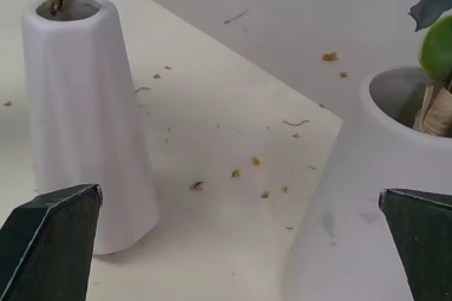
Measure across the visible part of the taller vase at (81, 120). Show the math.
Real span: about 14.1 cm
Opposite edges: (59, 13), (110, 253)
Apparent span = sqrt((110 - 59)^2 + (253 - 13)^2) = 245 px
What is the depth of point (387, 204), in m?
0.104
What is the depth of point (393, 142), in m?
0.181
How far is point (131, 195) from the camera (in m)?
0.273
